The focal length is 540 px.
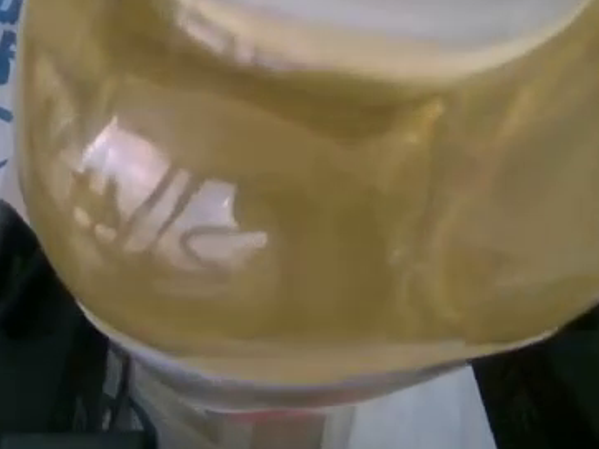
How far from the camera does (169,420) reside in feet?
0.504

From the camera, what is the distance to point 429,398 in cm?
15.2

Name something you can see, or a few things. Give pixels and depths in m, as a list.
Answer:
- white label [245, 431]: 0.156 m

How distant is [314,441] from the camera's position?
156mm

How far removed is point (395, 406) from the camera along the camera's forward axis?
0.506 ft

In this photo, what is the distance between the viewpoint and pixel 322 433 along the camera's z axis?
0.516ft
